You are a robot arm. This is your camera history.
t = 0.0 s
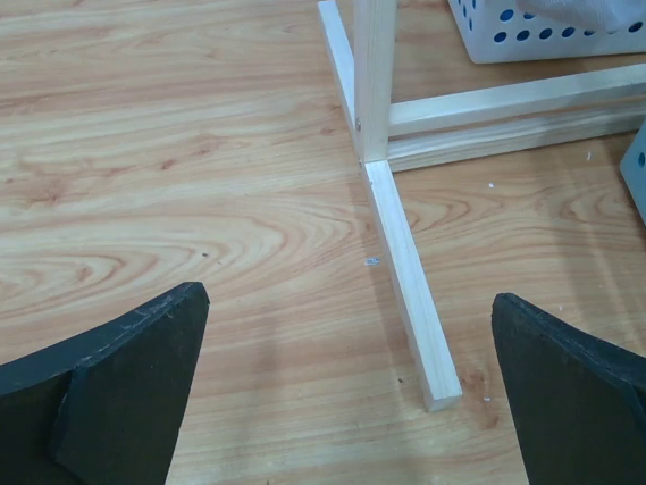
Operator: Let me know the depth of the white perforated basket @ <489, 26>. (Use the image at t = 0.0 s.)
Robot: 293 millimetres
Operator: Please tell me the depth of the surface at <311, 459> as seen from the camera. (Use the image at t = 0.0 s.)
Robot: 202 millimetres
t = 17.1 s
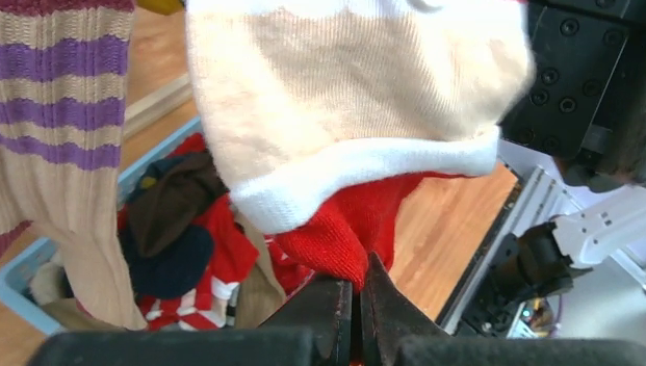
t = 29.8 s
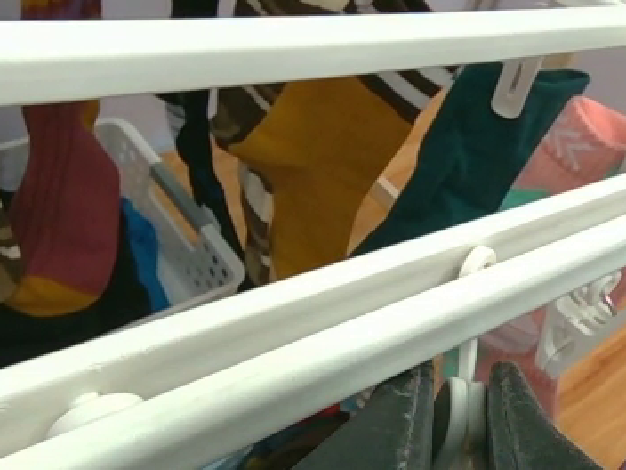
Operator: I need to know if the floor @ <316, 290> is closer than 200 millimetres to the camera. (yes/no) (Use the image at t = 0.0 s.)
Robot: no
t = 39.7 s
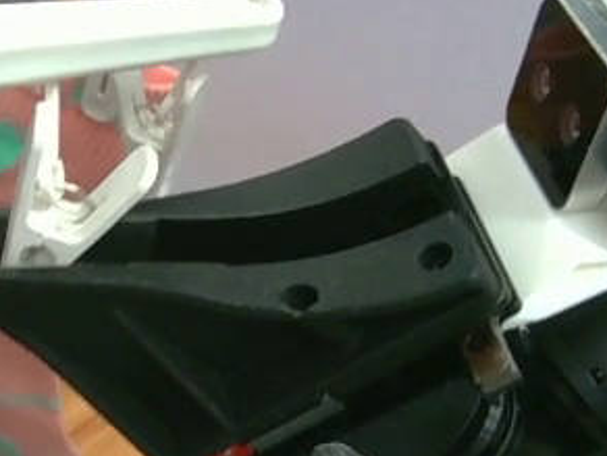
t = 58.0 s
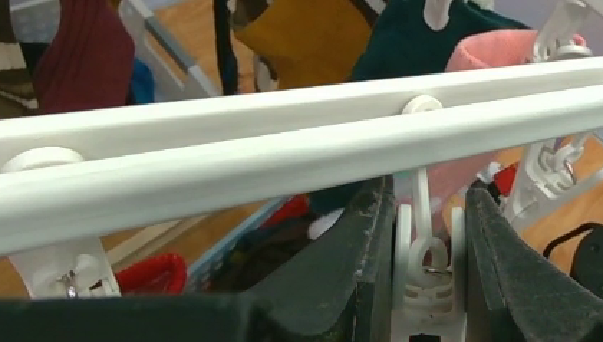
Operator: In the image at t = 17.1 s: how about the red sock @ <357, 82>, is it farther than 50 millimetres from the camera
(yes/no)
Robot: yes
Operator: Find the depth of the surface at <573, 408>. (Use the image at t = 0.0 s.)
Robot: 94 millimetres
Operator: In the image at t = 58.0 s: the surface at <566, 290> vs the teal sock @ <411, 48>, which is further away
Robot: the teal sock @ <411, 48>
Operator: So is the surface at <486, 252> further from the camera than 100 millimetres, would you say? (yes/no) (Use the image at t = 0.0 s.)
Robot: yes
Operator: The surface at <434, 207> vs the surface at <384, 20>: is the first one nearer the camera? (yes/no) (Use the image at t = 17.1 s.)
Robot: no
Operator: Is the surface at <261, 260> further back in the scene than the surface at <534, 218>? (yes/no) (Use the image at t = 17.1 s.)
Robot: no
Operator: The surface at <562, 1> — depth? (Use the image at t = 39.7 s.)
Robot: 237 millimetres
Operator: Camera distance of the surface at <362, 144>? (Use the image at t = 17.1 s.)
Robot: 102 millimetres
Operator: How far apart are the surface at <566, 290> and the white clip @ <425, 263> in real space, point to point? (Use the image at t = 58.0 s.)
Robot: 62 millimetres
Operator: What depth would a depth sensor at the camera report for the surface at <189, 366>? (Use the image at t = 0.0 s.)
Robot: 138 millimetres
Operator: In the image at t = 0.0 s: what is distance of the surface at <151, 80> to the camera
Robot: 333 millimetres
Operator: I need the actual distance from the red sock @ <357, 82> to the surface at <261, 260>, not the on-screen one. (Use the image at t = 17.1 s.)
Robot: 374 millimetres
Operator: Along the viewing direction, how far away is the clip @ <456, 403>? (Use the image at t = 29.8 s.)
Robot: 122 millimetres
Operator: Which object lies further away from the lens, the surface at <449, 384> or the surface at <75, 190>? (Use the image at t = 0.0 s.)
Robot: the surface at <75, 190>
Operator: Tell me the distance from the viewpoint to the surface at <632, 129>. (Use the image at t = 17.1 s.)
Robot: 138 millimetres
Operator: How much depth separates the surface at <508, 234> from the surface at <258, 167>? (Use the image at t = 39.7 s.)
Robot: 716 millimetres
